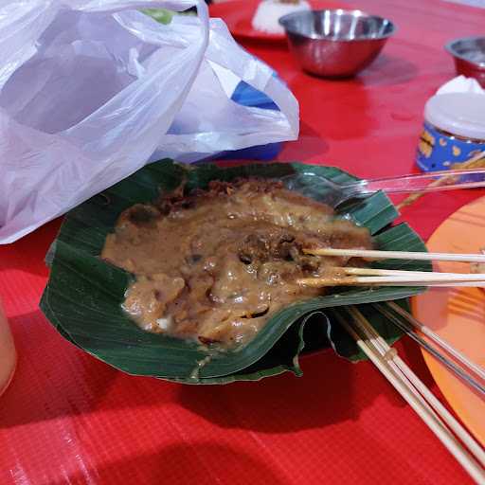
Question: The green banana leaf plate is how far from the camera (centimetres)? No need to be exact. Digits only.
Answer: 40

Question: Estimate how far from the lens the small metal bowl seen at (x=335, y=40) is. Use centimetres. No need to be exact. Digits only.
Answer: 75

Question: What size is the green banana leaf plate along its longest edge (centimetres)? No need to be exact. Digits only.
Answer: 22

